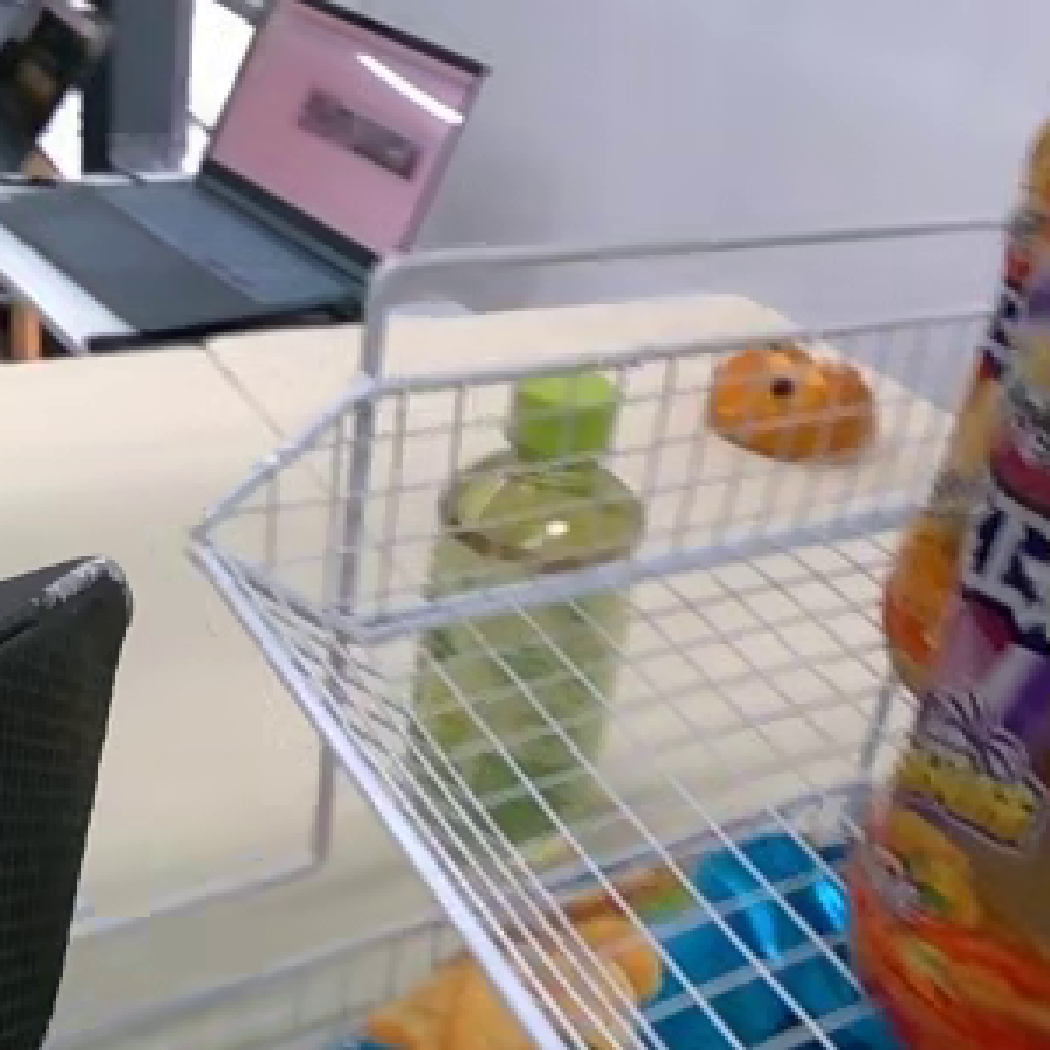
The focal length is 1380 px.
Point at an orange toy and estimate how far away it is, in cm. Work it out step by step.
Pixel: (785, 400)
Endpoints: (712, 402), (869, 402)
Span in the image = 869 − 712 = 157 px
Actual span ≈ 7.9 cm
Distance from the camera = focal length × actual span ÷ span in the image = 1380 × 7.9 ÷ 157 = 69.4 cm
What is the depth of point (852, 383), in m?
0.70
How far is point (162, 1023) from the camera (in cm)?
36.9
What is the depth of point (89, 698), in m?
0.09
